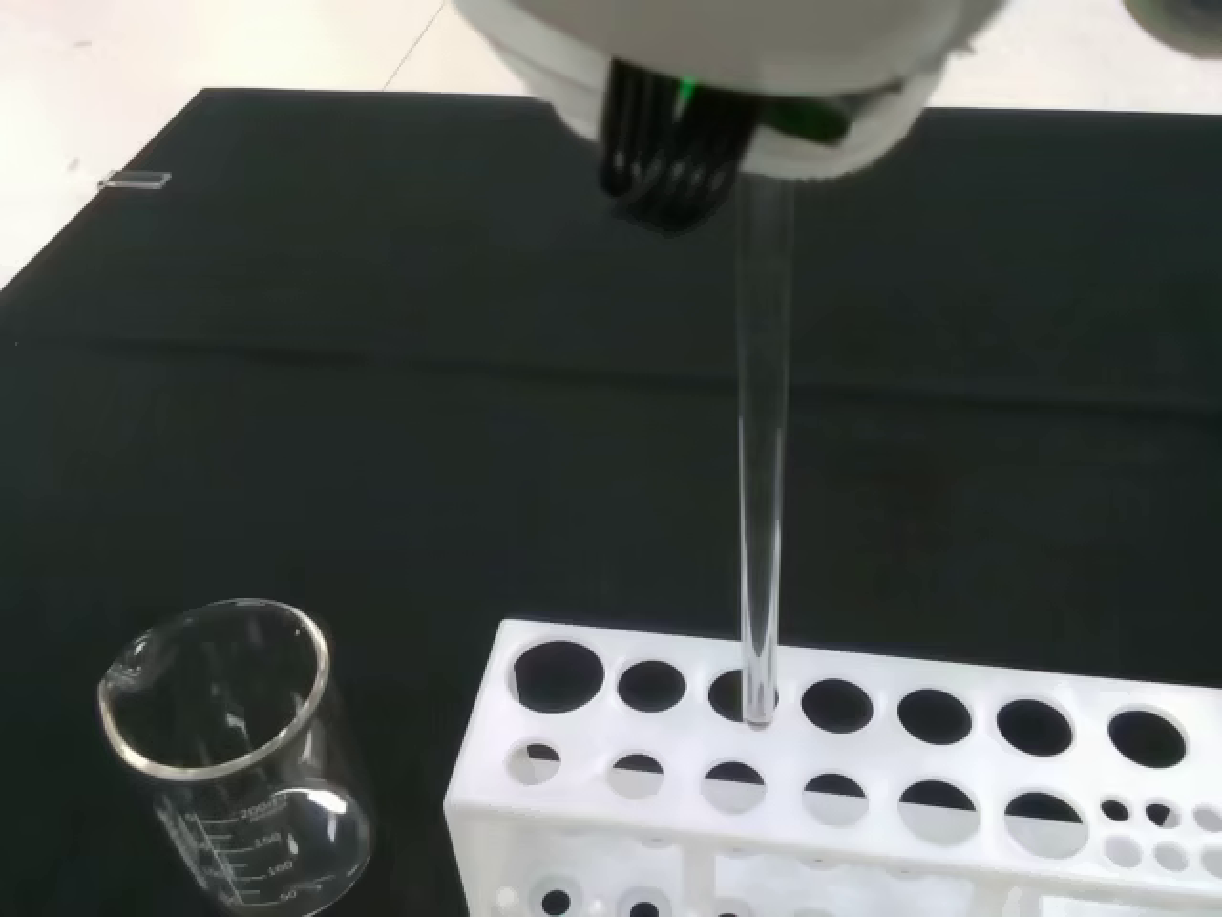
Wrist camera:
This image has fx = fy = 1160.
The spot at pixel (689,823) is 8.2 cm above the tabletop.
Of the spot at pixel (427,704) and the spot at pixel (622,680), the spot at pixel (622,680) is higher.
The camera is 38.3 cm above the tabletop.
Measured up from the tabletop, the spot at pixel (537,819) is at 8.3 cm.
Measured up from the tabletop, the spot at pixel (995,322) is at 0.0 cm.
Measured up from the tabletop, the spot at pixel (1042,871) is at 8.0 cm.
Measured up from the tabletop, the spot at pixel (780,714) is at 8.2 cm.
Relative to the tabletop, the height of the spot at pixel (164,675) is 8.0 cm.
